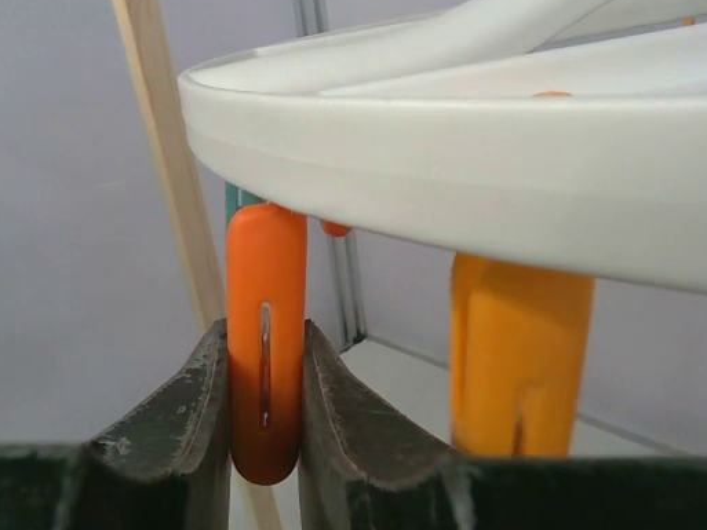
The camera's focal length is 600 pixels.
<question>Which is further off, the surface at (51, 120) or the orange clothespin at (268, 335)?</question>
<answer>The surface at (51, 120)</answer>
<question>The surface at (529, 292): less than 3.6 cm from camera?</question>
<answer>No</answer>
<question>Report the depth value at the surface at (521, 26).</question>
<answer>13.4 cm</answer>
<question>i need the depth for the surface at (404, 421)</question>
<answer>8.9 cm</answer>
<question>I want to know how far the surface at (500, 161) is from the camera.</question>
<answer>7.0 cm</answer>
